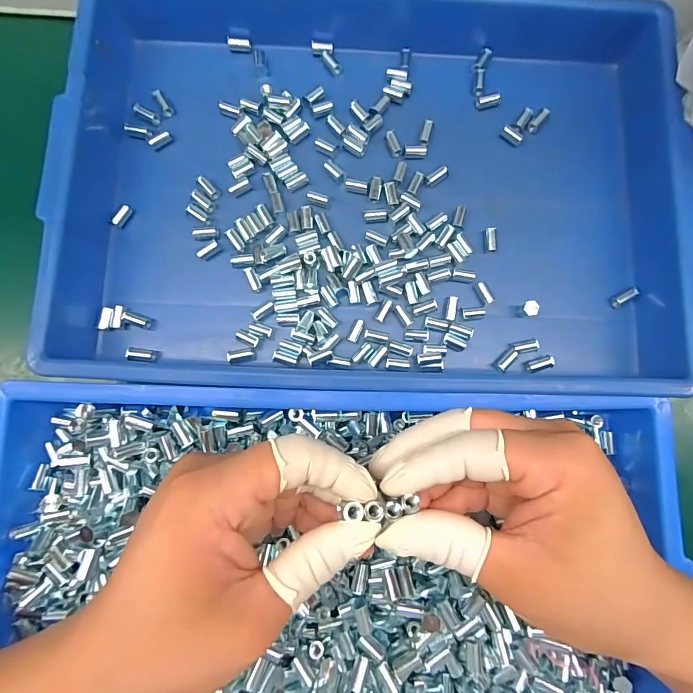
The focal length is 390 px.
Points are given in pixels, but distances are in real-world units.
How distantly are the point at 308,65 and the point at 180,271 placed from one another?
19.0cm

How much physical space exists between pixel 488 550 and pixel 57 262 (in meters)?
0.299

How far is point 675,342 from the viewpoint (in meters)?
0.247

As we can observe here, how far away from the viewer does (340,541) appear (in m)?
0.170

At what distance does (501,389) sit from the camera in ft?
0.807

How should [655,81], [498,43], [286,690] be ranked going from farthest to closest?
[498,43]
[655,81]
[286,690]

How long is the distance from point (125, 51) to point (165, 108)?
2.12 inches

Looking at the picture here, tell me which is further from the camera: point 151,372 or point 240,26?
point 240,26

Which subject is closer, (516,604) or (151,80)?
(516,604)

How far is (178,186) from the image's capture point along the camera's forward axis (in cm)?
30.6

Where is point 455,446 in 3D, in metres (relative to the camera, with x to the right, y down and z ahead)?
(0.048, 0.044, 0.170)

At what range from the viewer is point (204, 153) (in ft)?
1.012

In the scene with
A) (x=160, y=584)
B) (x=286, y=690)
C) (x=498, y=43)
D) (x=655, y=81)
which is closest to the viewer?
(x=160, y=584)

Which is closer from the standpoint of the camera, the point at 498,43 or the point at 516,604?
the point at 516,604

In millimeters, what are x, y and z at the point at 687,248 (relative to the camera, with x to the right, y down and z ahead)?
(224, -64, 244)

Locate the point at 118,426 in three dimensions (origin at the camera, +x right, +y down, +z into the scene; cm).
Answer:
(-14.2, 5.0, 25.7)

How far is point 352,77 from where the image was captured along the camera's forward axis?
1.012 ft

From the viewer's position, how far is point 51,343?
0.263 meters

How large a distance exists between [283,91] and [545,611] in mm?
360

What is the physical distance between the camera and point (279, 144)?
0.300m

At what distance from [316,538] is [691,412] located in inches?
11.54

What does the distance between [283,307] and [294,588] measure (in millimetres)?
179

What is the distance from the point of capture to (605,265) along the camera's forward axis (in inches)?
11.31
